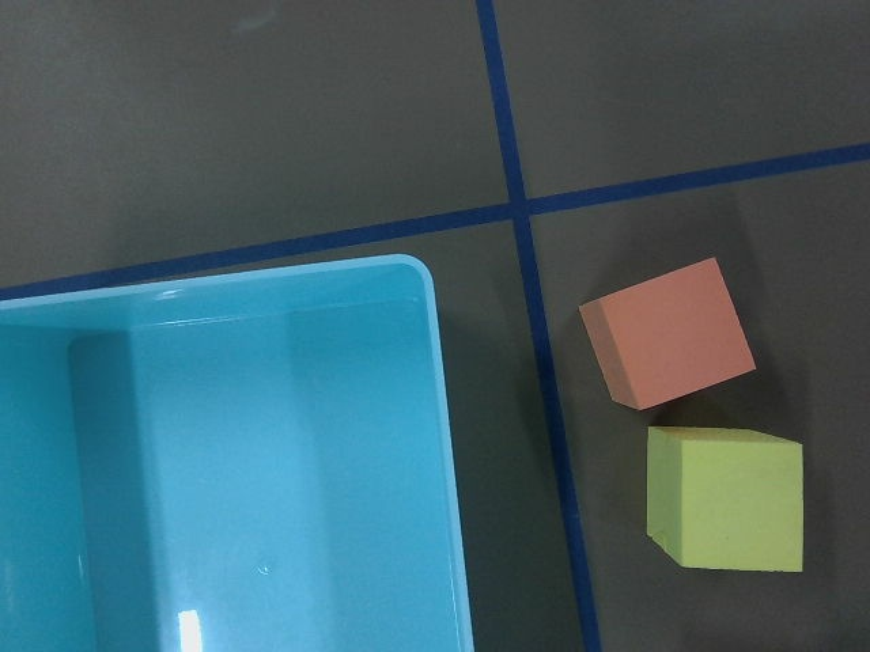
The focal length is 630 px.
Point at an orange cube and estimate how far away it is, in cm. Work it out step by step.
Pixel: (666, 336)
Edges: (598, 362), (735, 312)
Size in pixels = sqrt((735 - 598)**2 + (362 - 312)**2) = 146 px
Real size ~ 7.7 cm
Depth = focal length * real size / size in pixels = 630 * 7.7 / 146 = 33.2 cm
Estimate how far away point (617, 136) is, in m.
0.381
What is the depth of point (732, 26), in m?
0.379
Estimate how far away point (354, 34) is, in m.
0.388
